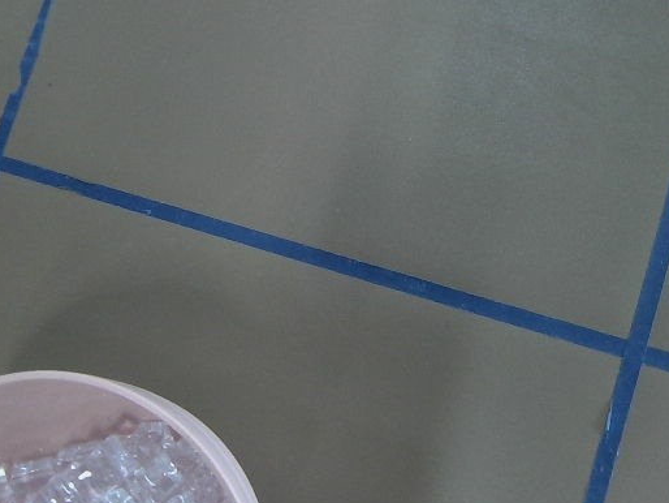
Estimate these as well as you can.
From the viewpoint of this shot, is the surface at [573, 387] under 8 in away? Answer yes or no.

No

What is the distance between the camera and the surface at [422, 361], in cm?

33.7

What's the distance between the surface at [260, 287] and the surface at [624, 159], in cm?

21.9

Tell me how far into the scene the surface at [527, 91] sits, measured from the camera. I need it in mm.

344

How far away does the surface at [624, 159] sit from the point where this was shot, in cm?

33.2

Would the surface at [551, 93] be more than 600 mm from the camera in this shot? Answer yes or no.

No

